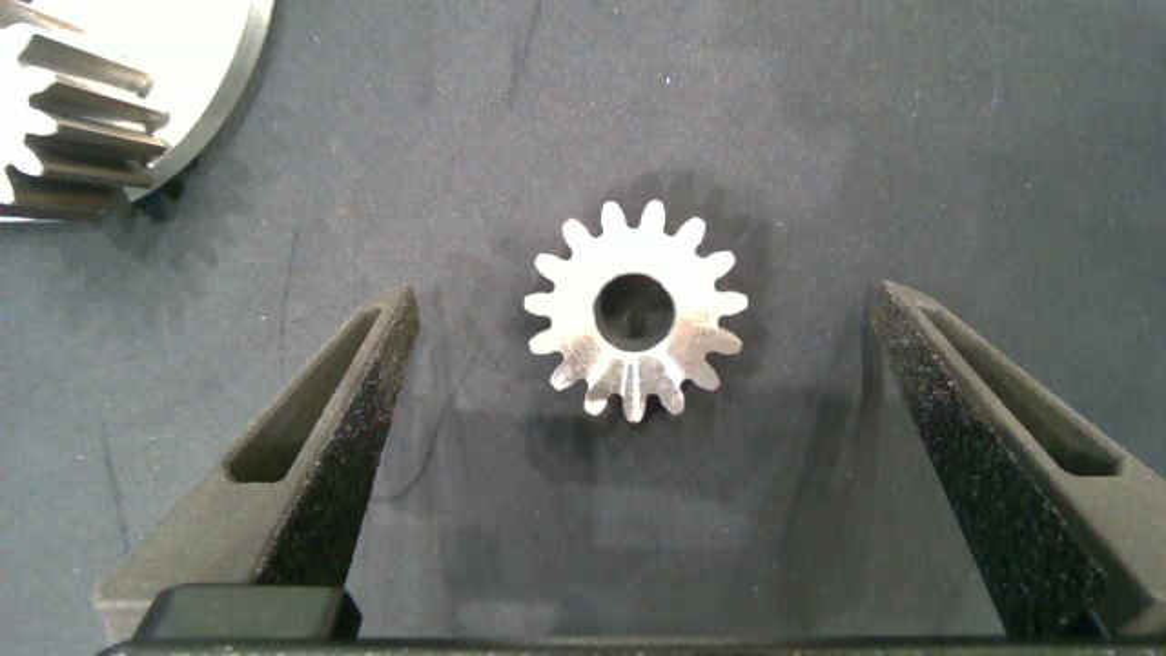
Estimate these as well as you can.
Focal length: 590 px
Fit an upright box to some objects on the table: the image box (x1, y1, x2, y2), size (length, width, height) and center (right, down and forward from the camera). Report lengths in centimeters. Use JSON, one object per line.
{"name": "large metal gear", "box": [525, 200, 747, 423], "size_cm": [3.9, 3.8, 2.8], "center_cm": [1.1, -0.4, 12.1]}

